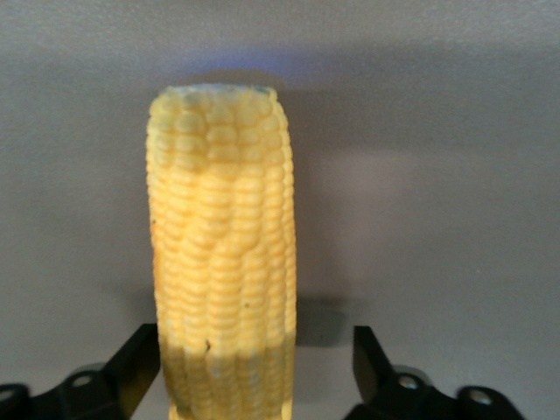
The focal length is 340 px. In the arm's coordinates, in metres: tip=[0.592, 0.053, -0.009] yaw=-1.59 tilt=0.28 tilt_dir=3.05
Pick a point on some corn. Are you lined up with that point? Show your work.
Corn: at (223, 245)
Spot straight below the gripper: (259, 334)
Gap right in the image ≈ -0.004 m
Gap up in the image ≈ 0.074 m
Image right, in the arm's axes = (cos(yaw), sin(yaw)) = (cos(-1.59), sin(-1.59)) = (-0.019, -1.000)
Image up, in the arm's axes = (-sin(yaw), cos(yaw)) = (1.000, -0.019)
Move = gap right × image right + gap up × image up = -0.004 × (-0.019, -1.000) + 0.074 × (1.000, -0.019) = (0.074, 0.003) m
Goal = tip + move = (0.592, 0.053) + (0.074, 0.003) = (0.666, 0.056) m
Distance to move = √(0.074² + 0.003²) = 0.074 m
Lined up (within 0.02 m)? 0.074 ≥ 0.02, so no
